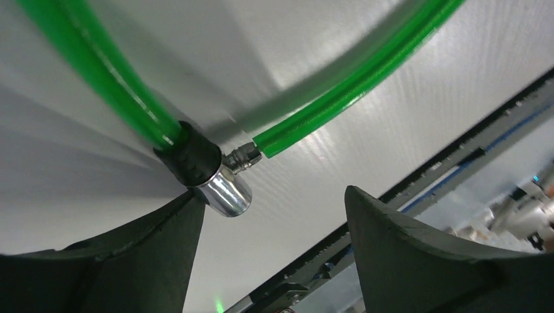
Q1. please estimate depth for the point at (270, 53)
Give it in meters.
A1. about 0.112 m

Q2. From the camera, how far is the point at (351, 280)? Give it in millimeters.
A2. about 498 mm

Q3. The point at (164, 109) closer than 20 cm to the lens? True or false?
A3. true

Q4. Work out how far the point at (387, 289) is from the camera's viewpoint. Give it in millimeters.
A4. about 92 mm

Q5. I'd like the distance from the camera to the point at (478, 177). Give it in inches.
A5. about 15.8 in

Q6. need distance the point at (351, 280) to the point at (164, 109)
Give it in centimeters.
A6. about 49.2 cm

